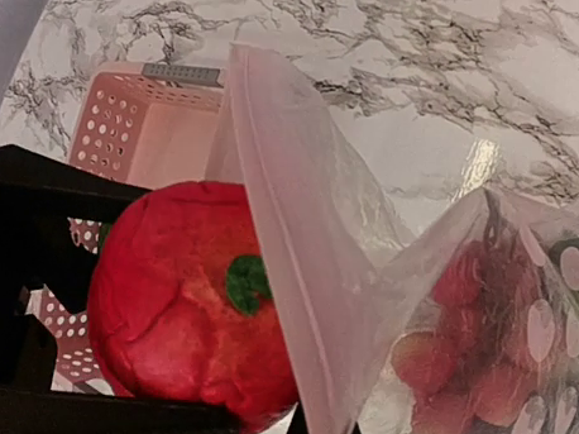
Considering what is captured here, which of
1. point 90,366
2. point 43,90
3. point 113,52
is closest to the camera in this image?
point 90,366

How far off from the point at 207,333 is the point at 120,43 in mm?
480

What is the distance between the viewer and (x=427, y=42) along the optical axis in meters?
0.34

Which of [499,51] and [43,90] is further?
[43,90]

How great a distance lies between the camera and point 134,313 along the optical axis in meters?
0.09

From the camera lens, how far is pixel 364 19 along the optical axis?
36.2 cm

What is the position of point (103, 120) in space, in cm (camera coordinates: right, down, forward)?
(-17.9, -9.0, 38.5)

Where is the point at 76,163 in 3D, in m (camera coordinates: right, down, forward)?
(-0.198, -0.047, 0.371)

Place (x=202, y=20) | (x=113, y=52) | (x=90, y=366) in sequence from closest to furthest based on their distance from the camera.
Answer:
(x=90, y=366) < (x=202, y=20) < (x=113, y=52)

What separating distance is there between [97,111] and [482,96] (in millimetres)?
343

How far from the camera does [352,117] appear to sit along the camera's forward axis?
35.8 centimetres

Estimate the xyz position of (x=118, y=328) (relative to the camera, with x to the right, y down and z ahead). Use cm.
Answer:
(-3.8, 2.5, 9.0)

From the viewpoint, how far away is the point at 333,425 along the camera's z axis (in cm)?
7.4

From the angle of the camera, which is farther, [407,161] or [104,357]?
[407,161]

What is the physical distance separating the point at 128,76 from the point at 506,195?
1.086ft

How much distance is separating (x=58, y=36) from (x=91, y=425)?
1.980 feet

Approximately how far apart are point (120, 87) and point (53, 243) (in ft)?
1.01

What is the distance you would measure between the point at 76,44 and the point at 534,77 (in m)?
0.53

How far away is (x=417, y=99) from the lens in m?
0.34

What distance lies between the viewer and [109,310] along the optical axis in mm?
93

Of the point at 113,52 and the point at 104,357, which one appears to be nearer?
the point at 104,357

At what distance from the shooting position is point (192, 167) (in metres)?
0.41

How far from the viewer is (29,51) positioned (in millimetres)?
542
